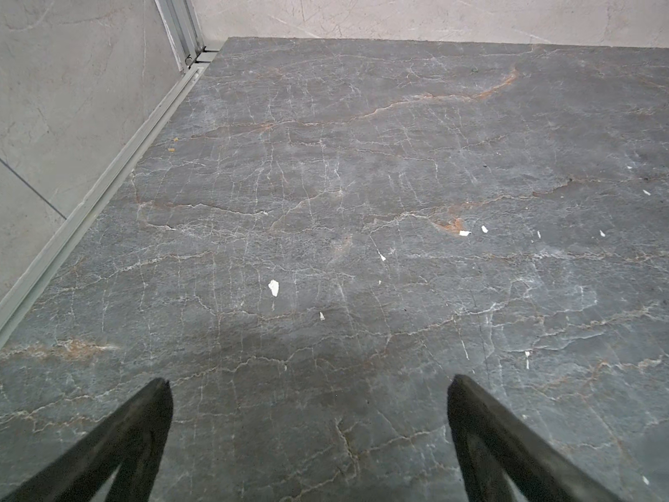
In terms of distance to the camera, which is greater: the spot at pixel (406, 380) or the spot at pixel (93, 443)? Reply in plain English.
It would be the spot at pixel (406, 380).
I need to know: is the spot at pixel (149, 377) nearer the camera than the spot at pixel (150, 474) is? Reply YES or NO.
NO
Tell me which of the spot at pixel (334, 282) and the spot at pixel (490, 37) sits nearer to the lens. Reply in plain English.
Pretty sure it's the spot at pixel (334, 282).
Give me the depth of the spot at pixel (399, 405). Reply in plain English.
Looks like 142 millimetres.
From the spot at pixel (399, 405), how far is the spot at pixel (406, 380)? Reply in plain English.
It's about 12 millimetres.
